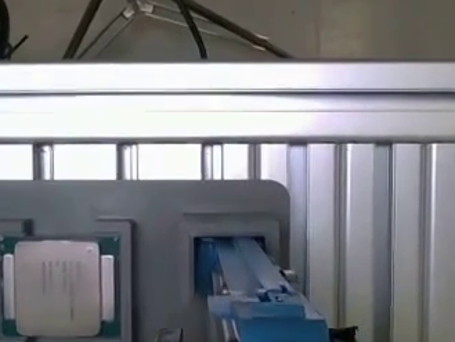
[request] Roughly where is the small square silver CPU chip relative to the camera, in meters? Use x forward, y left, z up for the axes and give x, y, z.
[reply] (0.241, 0.066, -0.050)
